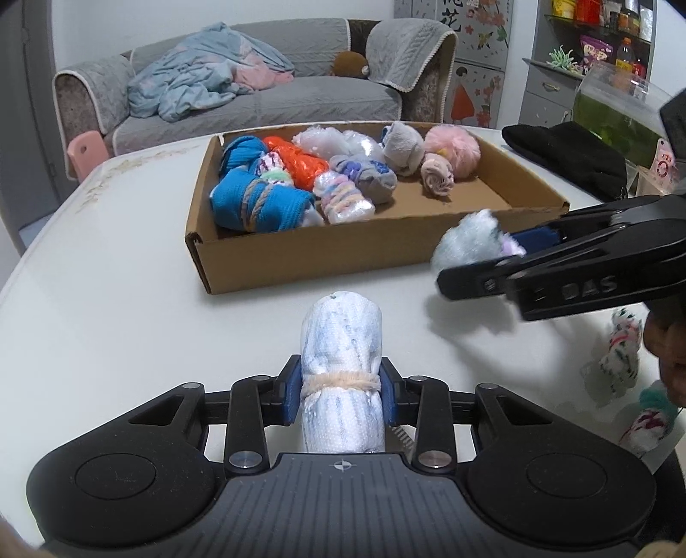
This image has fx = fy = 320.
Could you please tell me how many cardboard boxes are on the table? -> There is one cardboard box on the table.
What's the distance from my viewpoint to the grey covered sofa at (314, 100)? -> 106.2 cm.
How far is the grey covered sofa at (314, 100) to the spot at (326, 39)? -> 63.0 cm.
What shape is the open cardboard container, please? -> The open cardboard container is rectangular.
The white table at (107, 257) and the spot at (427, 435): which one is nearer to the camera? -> The spot at (427, 435).
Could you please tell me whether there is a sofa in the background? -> Yes, there is a sofa in the background.
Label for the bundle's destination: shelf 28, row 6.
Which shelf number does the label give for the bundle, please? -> The label gives shelf 28 for the bundle.
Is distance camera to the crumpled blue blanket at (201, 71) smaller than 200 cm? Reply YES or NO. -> YES.
